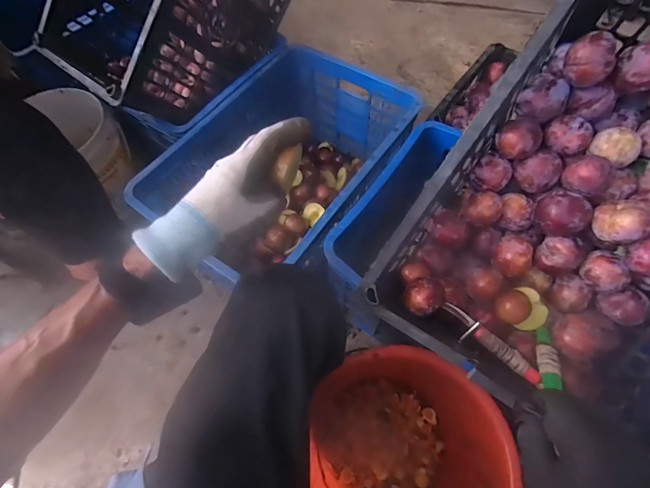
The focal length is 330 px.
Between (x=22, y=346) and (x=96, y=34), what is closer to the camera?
(x=22, y=346)

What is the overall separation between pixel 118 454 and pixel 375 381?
0.585 meters

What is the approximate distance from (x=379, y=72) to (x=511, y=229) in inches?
38.63

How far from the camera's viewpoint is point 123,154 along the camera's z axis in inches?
34.99

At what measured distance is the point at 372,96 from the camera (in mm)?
792

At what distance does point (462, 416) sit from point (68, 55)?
1302mm

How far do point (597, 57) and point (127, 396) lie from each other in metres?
1.053

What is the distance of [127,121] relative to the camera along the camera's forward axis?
85.1 cm

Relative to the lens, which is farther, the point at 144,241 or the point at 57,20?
the point at 57,20

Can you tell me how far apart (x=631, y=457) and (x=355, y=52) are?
55.74 inches

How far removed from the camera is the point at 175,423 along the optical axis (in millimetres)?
355

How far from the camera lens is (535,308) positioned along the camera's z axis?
47.7 centimetres

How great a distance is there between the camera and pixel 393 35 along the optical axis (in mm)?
1378

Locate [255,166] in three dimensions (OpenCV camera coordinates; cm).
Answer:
(-6.2, -6.9, 29.3)

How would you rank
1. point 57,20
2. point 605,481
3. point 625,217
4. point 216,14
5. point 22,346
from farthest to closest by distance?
point 57,20 > point 216,14 > point 625,217 > point 22,346 > point 605,481

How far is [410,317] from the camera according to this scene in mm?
508

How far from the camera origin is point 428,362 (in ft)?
1.778

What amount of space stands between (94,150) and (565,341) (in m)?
1.029

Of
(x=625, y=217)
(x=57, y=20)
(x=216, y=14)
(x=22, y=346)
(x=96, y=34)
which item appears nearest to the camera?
(x=22, y=346)

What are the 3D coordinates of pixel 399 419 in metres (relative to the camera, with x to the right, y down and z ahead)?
(0.156, 0.364, 0.683)

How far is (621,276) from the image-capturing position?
0.438m

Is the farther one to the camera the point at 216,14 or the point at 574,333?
the point at 216,14

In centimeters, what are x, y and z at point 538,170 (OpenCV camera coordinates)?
(30.5, -10.5, 46.8)
